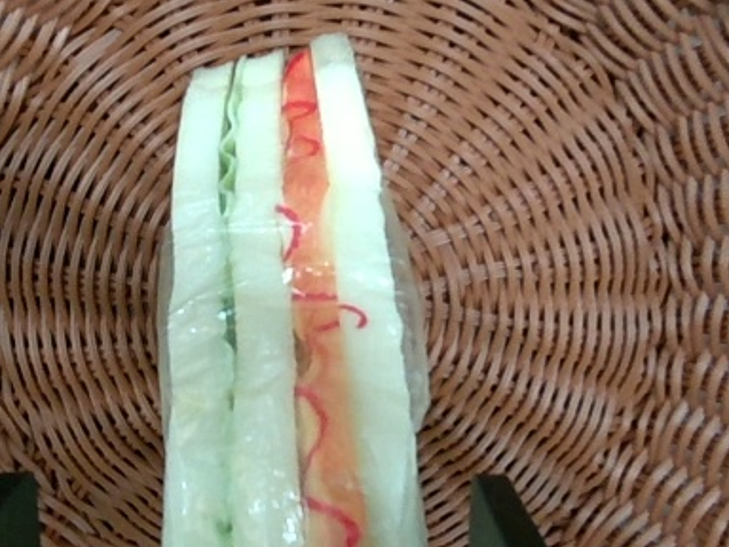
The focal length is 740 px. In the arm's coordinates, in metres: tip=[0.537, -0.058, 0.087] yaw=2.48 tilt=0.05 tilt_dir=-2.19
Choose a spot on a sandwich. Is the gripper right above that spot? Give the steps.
Sandwich: at (293, 377)
Spot straight below the gripper: (259, 486)
Offset right in the picture ≈ 0.009 m
Offset up in the picture ≈ 0.030 m
Picture right, in the arm's axes = (cos(yaw), sin(yaw)) = (cos(2.48), sin(2.48)) = (-0.789, 0.614)
Picture up, in the arm's axes = (-sin(yaw), cos(yaw)) = (-0.614, -0.789)
Move = offset right * picture right + offset up * picture up = 0.009 * (-0.789, 0.614) + 0.030 * (-0.614, -0.789) = (-0.026, -0.018) m
Target = tip + move = (0.537, -0.058) + (-0.026, -0.018) = (0.511, -0.076) m
Distance to move = sqrt((-0.026)^2 + (-0.018)^2) = 0.032 m
Lined up (within 0.02 m)? 0.032 >= 0.02, so no
